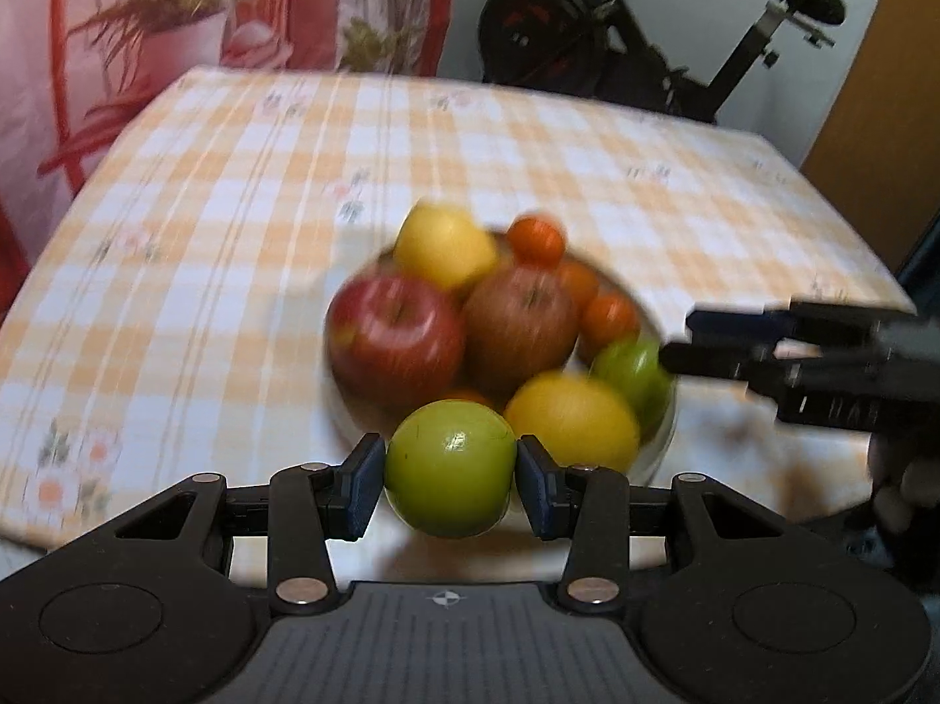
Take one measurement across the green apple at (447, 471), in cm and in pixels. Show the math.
True span ≈ 4.1 cm
Edges: (438, 536), (459, 400)
Span in pixels = √((459 - 438)² + (536 - 400)²) = 138 px
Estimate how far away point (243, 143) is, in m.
0.406
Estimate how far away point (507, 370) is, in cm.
23.0
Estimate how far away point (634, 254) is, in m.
0.370
